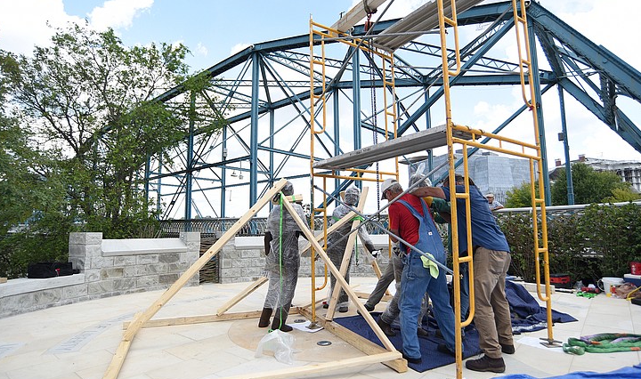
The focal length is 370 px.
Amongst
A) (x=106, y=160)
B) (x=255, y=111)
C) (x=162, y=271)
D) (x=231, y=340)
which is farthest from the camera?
(x=255, y=111)

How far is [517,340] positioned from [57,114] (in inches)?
511

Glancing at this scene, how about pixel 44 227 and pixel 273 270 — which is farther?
pixel 44 227

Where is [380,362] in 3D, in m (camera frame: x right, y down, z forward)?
(0.56, 1.60, 3.40)

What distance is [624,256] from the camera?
21.2 ft

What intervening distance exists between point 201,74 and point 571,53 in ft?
38.6

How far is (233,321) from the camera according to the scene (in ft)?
17.2

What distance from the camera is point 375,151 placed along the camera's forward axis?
163 inches

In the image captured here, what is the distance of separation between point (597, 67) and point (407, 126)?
501 centimetres

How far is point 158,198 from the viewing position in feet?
38.8

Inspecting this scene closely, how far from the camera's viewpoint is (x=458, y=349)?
9.70 feet

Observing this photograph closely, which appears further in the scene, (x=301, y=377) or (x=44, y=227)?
(x=44, y=227)

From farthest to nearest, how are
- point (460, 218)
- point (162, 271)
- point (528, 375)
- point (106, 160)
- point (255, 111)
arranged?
point (255, 111), point (106, 160), point (162, 271), point (460, 218), point (528, 375)

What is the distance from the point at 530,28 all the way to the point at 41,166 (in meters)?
12.1

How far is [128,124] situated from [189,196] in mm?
6820

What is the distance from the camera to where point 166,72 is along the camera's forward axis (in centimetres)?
1240

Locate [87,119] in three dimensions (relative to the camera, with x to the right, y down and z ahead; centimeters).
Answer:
(-684, -205, 1110)

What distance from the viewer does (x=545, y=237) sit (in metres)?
3.88

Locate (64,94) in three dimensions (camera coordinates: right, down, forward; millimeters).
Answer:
(-7572, -2807, 11197)

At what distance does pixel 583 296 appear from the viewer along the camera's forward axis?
639 cm

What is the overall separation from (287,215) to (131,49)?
10041 millimetres

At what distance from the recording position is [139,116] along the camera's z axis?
11.0 metres

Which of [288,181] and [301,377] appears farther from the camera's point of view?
[288,181]
